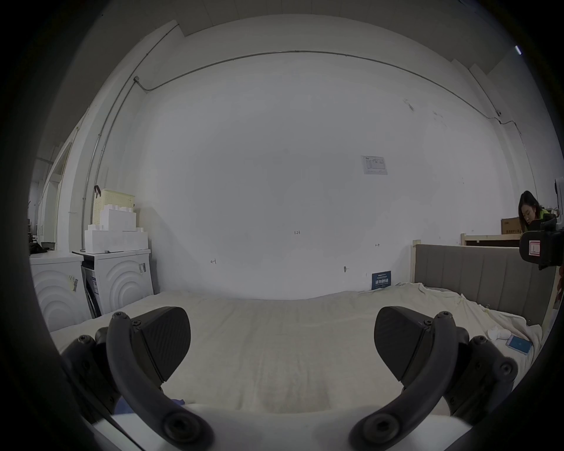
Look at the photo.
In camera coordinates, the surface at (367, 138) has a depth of 46.6 in.
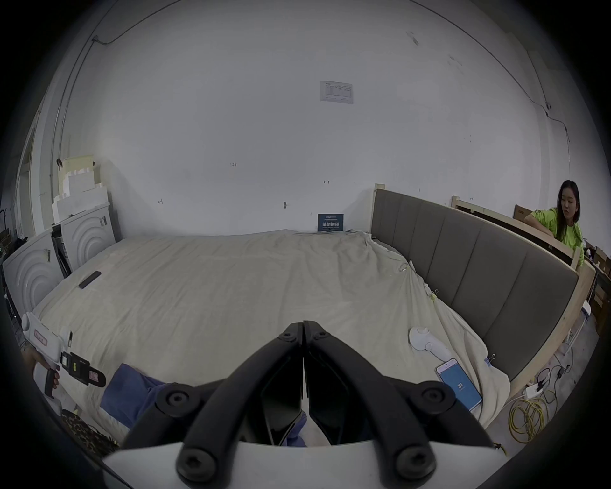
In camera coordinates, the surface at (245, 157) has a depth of 40.8 in.
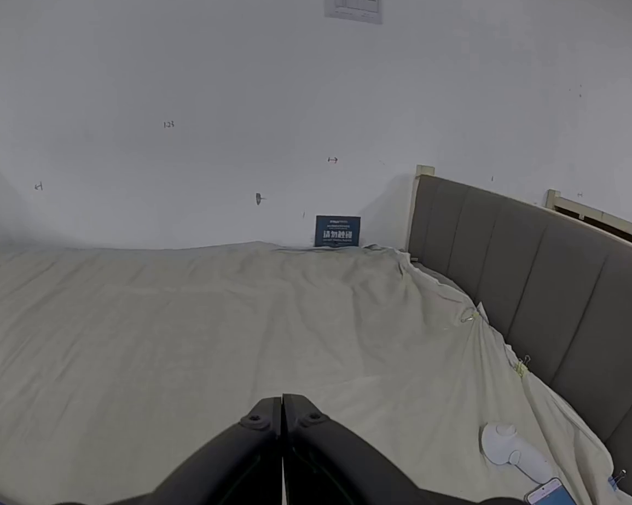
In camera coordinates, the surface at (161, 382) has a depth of 17.5 in.
